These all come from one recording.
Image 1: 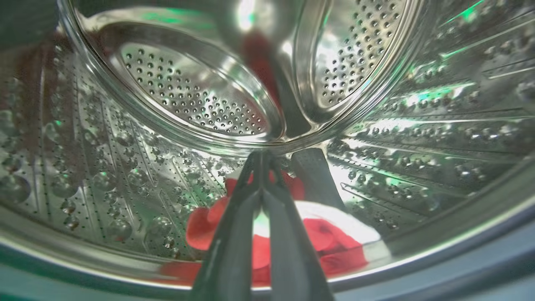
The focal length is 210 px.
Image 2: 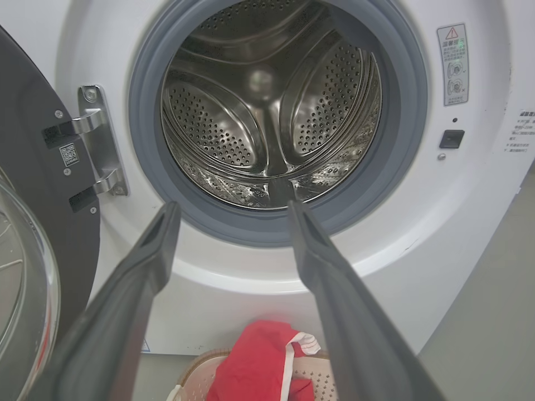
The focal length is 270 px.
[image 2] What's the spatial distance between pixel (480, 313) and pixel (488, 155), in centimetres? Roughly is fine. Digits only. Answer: 56
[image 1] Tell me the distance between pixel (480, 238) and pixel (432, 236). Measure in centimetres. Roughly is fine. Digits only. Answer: 3
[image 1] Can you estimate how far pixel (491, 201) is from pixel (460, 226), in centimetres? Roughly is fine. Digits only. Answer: 3
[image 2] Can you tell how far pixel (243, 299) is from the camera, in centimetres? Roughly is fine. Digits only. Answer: 45
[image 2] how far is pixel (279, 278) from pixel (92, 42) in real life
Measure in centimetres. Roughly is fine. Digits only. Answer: 40
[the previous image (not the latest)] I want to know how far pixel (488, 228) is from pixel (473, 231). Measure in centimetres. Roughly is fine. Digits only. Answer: 1
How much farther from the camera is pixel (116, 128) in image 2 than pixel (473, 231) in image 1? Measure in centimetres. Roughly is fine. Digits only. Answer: 17
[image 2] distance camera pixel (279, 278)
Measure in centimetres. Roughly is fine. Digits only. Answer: 45
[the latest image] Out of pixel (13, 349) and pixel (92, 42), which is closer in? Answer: pixel (13, 349)
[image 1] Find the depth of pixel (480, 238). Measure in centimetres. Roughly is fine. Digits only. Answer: 14
